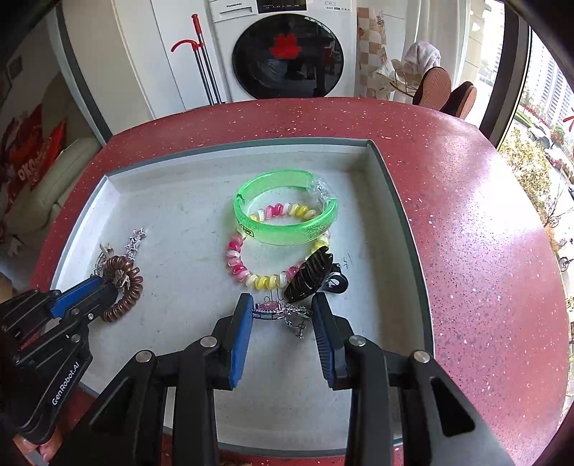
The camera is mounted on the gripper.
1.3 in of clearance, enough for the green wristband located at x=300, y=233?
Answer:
No.
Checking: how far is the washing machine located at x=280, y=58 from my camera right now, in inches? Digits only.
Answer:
28.1
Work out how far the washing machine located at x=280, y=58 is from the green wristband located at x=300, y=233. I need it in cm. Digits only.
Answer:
99.6
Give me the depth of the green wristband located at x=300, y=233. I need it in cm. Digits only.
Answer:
13.7
